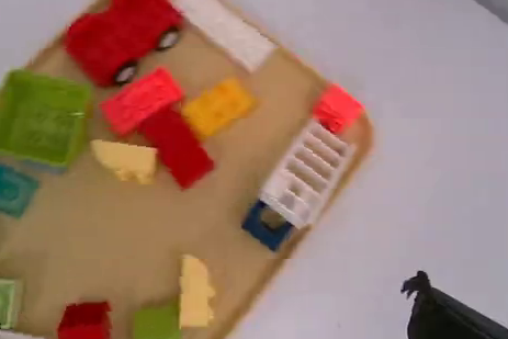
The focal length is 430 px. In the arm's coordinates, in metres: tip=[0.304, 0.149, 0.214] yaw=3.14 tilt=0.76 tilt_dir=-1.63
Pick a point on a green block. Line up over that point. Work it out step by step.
Green block: at (157, 324)
Spot straight below the gripper: (185, 299)
Gap right in the picture ≈ -0.020 m
Gap up in the picture ≈ -0.016 m
Picture right, in the arm's axes = (cos(yaw), sin(yaw)) = (cos(3.14), sin(3.14)) = (-1.000, 0.002)
Picture up, in the arm's axes = (-sin(yaw), cos(yaw)) = (-0.002, -1.000)
Move = gap right * picture right + gap up * picture up = -0.020 * (-1.000, 0.002) + (-0.016) * (-0.002, -1.000) = (0.020, 0.016) m
New position = tip + move = (0.304, 0.149) + (0.020, 0.016) = (0.324, 0.165) m
Distance to move = sqrt(0.020^2 + 0.016^2) = 0.026 m
Already lined up (within 0.02 m)? 0.026 >= 0.02, so no
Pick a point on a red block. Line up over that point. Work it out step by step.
Red block: at (166, 131)
Spot straight below the gripper: (185, 299)
Gap right in the picture ≈ -0.016 m
Gap up in the picture ≈ 0.128 m
Picture right, in the arm's axes = (cos(yaw), sin(yaw)) = (cos(3.14), sin(3.14)) = (-1.000, 0.002)
Picture up, in the arm's axes = (-sin(yaw), cos(yaw)) = (-0.002, -1.000)
Move = gap right * picture right + gap up * picture up = -0.016 * (-1.000, 0.002) + 0.128 * (-0.002, -1.000) = (0.016, -0.128) m
New position = tip + move = (0.304, 0.149) + (0.016, -0.128) = (0.320, 0.021) m
Distance to move = sqrt(0.016^2 + (-0.128)^2) = 0.129 m
Already lined up (within 0.02 m)? 0.129 >= 0.02, so no
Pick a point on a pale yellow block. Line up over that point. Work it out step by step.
Pale yellow block: at (132, 161)
Spot straight below the gripper: (185, 299)
Gap right in the picture ≈ -0.040 m
Gap up in the picture ≈ 0.099 m
Picture right, in the arm's axes = (cos(yaw), sin(yaw)) = (cos(3.14), sin(3.14)) = (-1.000, 0.002)
Picture up, in the arm's axes = (-sin(yaw), cos(yaw)) = (-0.002, -1.000)
Move = gap right * picture right + gap up * picture up = -0.040 * (-1.000, 0.002) + 0.099 * (-0.002, -1.000) = (0.040, -0.099) m
New position = tip + move = (0.304, 0.149) + (0.040, -0.099) = (0.344, 0.050) m
Distance to move = sqrt(0.040^2 + (-0.099)^2) = 0.107 m
Already lined up (within 0.02 m)? 0.107 >= 0.02, so no
